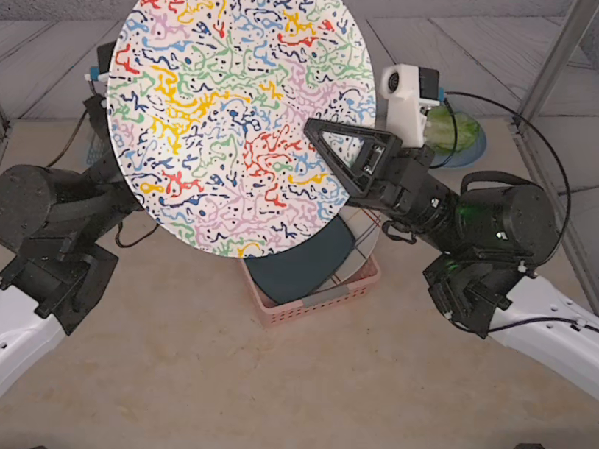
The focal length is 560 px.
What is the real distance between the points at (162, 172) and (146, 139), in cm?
2.9
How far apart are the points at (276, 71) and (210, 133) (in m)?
0.082
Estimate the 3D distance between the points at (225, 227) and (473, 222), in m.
0.218
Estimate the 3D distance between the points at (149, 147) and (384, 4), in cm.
77.7
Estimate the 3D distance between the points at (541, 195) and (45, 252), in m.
0.418
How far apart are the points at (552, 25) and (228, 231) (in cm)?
95.1
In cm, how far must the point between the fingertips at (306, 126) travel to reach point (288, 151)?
3.0
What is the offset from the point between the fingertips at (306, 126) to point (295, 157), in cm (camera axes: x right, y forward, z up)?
-1.1, -0.6, -2.8
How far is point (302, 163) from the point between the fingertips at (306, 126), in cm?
3.3
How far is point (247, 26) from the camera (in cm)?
45.9
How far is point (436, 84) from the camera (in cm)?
52.9
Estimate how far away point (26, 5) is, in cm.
105.5
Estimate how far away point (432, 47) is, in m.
1.131
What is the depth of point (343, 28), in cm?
50.0
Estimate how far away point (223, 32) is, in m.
0.449
